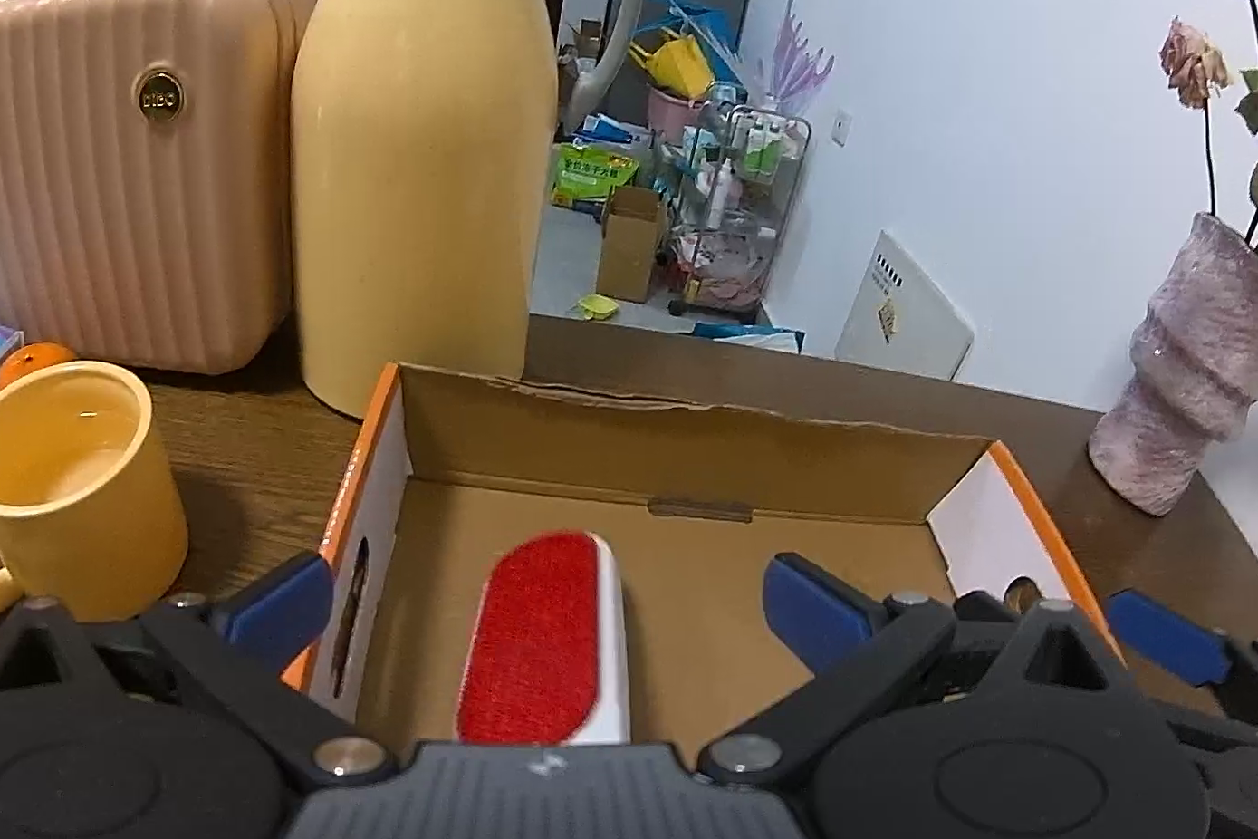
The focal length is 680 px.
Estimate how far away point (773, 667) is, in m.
0.279
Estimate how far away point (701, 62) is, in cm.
222.4
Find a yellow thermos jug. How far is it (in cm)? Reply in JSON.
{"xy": [425, 88], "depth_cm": 27.6}
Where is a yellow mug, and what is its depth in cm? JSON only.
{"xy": [62, 473], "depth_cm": 26.1}
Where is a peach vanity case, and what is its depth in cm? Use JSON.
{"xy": [82, 145], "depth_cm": 27.0}
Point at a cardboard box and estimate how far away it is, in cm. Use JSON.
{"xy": [636, 211], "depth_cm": 203.2}
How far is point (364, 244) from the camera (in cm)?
31.7
